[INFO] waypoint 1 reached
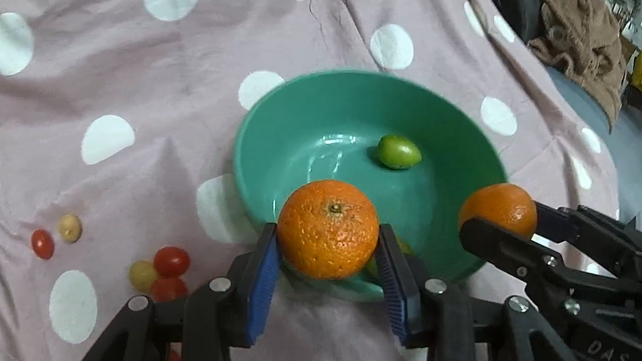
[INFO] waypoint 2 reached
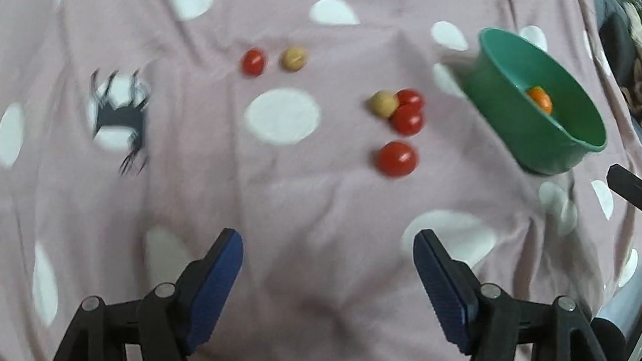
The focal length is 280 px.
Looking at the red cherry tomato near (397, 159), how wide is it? 3.5 cm
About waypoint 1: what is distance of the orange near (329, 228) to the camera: 9.7 cm
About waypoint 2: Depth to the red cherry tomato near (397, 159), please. 21.8 cm
